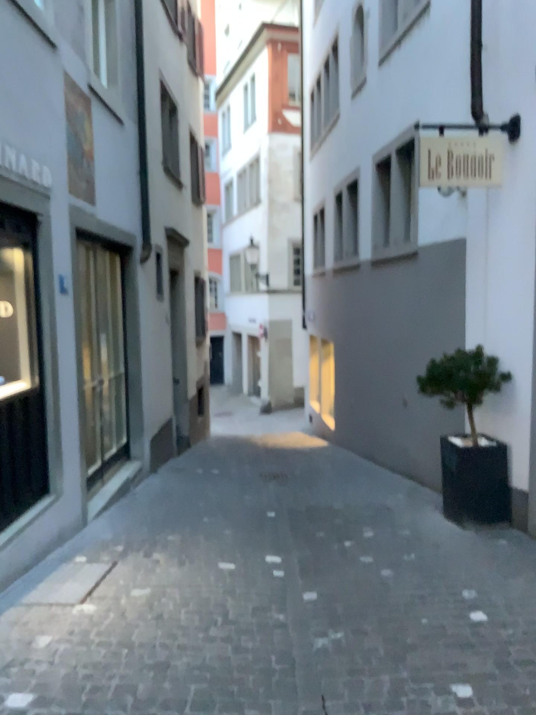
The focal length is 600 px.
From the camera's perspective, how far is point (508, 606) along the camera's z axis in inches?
127

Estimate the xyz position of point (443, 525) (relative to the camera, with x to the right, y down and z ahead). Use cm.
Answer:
(139, 138, 474)

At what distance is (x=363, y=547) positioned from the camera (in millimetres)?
4328

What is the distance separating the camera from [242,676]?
2582mm

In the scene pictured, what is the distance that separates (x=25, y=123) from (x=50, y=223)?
2.31 ft

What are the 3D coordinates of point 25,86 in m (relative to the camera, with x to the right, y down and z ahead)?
(-1.67, -1.82, 4.18)

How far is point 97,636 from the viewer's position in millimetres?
2922

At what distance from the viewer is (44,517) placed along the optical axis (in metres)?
4.33

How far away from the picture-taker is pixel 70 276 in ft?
15.7

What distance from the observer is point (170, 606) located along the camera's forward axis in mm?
3295

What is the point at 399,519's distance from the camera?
4957 mm

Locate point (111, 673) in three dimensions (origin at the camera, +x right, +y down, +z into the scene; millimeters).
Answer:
(-665, 1386, 2588)

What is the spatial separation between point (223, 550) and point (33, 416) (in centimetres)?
166

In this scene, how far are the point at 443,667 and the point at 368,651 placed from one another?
35 centimetres

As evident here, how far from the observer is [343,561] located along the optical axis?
13.3ft

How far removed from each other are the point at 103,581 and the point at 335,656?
1.59 m
